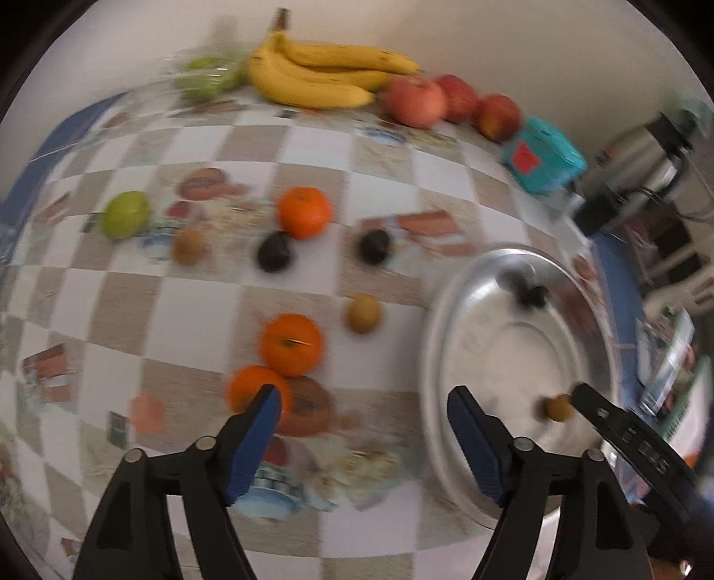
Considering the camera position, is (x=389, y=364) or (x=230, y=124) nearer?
(x=389, y=364)

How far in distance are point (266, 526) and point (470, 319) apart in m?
0.211

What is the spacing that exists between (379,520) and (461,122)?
47.8 centimetres

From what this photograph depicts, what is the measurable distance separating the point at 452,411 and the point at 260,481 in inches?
4.86

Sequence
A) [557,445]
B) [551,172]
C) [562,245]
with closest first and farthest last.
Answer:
1. [557,445]
2. [551,172]
3. [562,245]

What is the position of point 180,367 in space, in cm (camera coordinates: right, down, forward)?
(-12.0, 3.5, 15.1)

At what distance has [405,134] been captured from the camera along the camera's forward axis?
0.267m

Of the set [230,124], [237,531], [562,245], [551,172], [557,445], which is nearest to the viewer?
[237,531]

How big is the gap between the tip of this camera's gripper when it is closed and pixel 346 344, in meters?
0.054

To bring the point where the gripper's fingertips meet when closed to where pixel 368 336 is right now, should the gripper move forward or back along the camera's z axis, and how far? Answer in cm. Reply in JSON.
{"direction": "forward", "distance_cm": 5.5}

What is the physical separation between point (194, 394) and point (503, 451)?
0.171m

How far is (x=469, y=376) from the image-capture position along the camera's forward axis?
0.191 metres

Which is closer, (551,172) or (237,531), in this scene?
(237,531)

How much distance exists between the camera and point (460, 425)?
0.095 m

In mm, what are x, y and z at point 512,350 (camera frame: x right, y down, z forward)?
(128, 31, 208)

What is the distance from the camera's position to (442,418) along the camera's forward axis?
17.2 cm

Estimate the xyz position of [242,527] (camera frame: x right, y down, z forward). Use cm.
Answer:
(-7.7, 13.8, 12.5)

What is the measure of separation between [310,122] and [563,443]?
1.380 feet

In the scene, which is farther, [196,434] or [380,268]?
[380,268]

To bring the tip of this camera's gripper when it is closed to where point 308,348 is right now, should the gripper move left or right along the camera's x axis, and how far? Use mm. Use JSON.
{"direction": "left", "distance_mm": 29}

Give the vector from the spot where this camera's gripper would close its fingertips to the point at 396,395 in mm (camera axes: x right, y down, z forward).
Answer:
(23, 19, 46)

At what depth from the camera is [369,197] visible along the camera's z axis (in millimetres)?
223

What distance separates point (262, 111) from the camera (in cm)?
23.8

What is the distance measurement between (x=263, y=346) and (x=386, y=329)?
0.279 ft

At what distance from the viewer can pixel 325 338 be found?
0.589ft

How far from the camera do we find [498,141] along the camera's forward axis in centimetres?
31.5

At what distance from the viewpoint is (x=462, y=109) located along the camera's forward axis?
27.7cm
